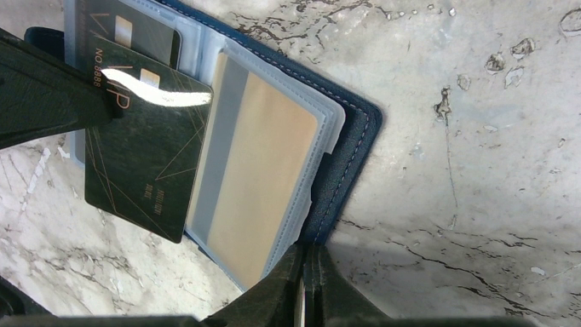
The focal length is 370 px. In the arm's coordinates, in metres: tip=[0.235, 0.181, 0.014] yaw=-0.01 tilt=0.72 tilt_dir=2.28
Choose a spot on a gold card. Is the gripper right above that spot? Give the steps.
Gold card: pixel (255, 170)
Where the gripper would land: (314, 247)
Gap right in the image ≈ -0.019 m
Gap up in the image ≈ 0.033 m
Image right, in the arm's axes = (cos(yaw), sin(yaw)) = (cos(-0.01), sin(-0.01)) = (1.000, -0.010)
Image up, in the arm's axes = (-sin(yaw), cos(yaw)) = (0.010, 1.000)
Move = gap right · image right + gap up · image up = -0.019 · (1.000, -0.010) + 0.033 · (0.010, 1.000) = (-0.019, 0.033) m
New position = tip + move = (0.235, 0.181) + (-0.019, 0.033) = (0.216, 0.214) m
Distance to move = √((-0.019)² + 0.033²) = 0.038 m
Lined up (within 0.02 m)? 0.038 ≥ 0.02, so no
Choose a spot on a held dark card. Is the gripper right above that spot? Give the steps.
Held dark card: pixel (143, 153)
Where the gripper would land: (314, 247)
Gap right in the image ≈ -0.080 m
Gap up in the image ≈ 0.033 m
Image right, in the arm's axes = (cos(yaw), sin(yaw)) = (cos(-0.01), sin(-0.01)) = (1.000, -0.010)
Image up, in the arm's axes = (-sin(yaw), cos(yaw)) = (0.010, 1.000)
Move = gap right · image right + gap up · image up = -0.080 · (1.000, -0.010) + 0.033 · (0.010, 1.000) = (-0.080, 0.034) m
New position = tip + move = (0.235, 0.181) + (-0.080, 0.034) = (0.155, 0.215) m
Distance to move = √((-0.080)² + 0.034²) = 0.087 m
Lined up (within 0.02 m)? 0.087 ≥ 0.02, so no
